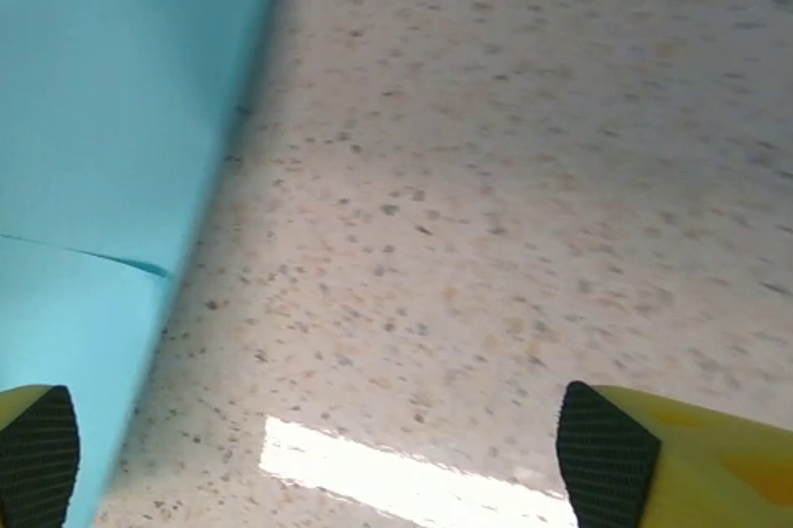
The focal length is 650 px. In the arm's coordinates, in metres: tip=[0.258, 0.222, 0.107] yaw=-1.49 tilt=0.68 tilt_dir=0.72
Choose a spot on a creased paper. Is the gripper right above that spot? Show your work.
Creased paper: at (58, 105)
Spot straight below the gripper: (470, 321)
Gap right in the picture: about -0.103 m
Gap up in the picture: about 0.063 m
Picture right, in the arm's axes = (cos(yaw), sin(yaw)) = (cos(-1.49), sin(-1.49)) = (0.081, -0.997)
Picture up, in the arm's axes = (-sin(yaw), cos(yaw)) = (0.997, 0.081)
Move = gap right * picture right + gap up * picture up = -0.103 * (0.081, -0.997) + 0.063 * (0.997, 0.081) = (0.054, 0.108) m
New position = tip + move = (0.258, 0.222) + (0.054, 0.108) = (0.312, 0.330) m
Length of the move = sqrt(0.054^2 + 0.108^2) = 0.121 m
Lined up (within 0.02 m)? 0.121 >= 0.02, so no
